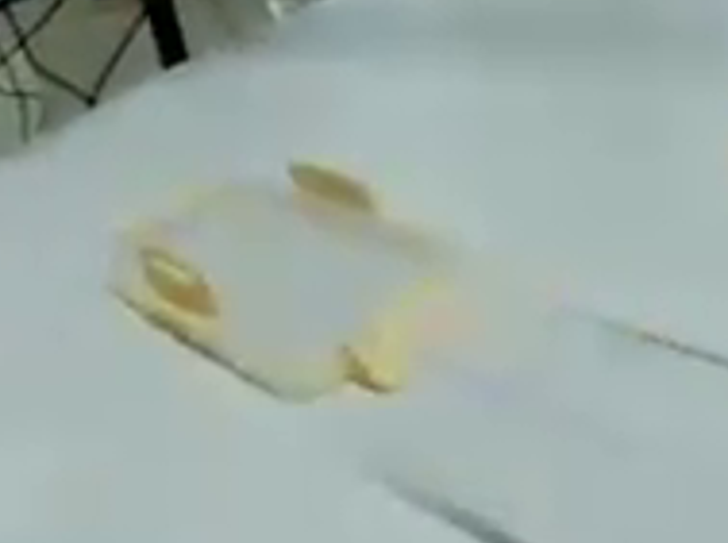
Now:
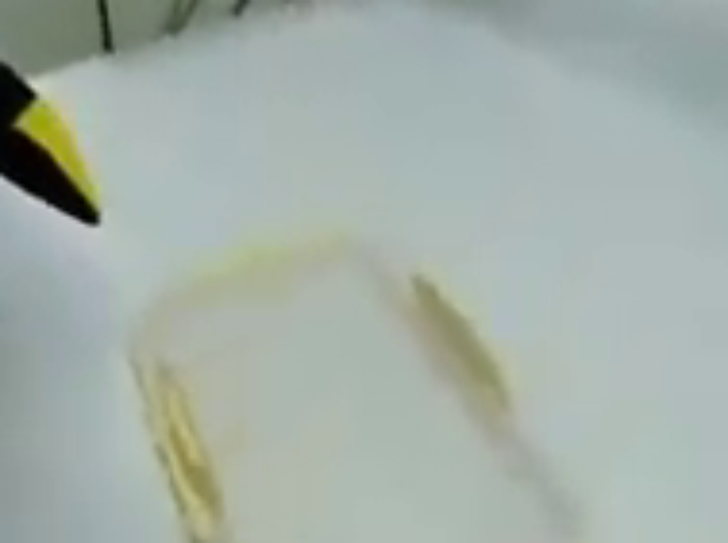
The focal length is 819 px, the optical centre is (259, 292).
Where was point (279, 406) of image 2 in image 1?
[226, 274]
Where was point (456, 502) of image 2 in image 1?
[365, 274]
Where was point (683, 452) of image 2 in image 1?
[505, 209]
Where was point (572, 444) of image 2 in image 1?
[428, 228]
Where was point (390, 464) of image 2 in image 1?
[314, 273]
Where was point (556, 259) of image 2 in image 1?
[381, 154]
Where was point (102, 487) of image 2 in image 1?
[124, 352]
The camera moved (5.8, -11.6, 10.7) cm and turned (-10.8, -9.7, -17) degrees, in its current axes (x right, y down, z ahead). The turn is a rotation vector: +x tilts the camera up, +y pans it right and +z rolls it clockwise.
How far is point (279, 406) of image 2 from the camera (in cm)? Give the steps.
Same point in image 1: (226, 274)
Lens distortion: small
Corrected for the turn = (226, 274) rotated by (10.8, 9.7, 17) degrees = (395, 130)
Disparity in y = 130 - 406 = -276 px
Pixels from centre = 130 - 292 = -162 px
Depth = (focal length * move down - pixels from centre * move ahead) / disparity = (819 * (-11.6) - (-162) * 10.7) / (-276) = (-9500.4 - (-1733.4)) / (-276) = -7767 / (-276) = 28.1 cm
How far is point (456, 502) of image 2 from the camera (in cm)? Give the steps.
Same point in image 1: (365, 274)
Lens distortion: too large to triangulate
Depth ~ 24.2 cm
